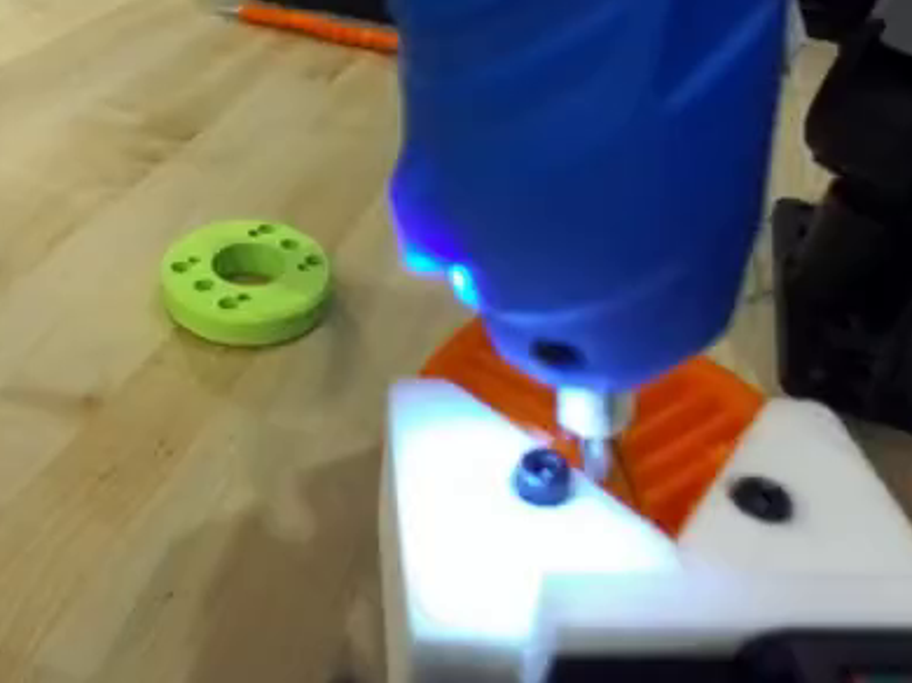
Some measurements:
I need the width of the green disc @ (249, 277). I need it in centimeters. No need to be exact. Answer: 8cm.
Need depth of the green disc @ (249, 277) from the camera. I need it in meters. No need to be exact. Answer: 0.46m.
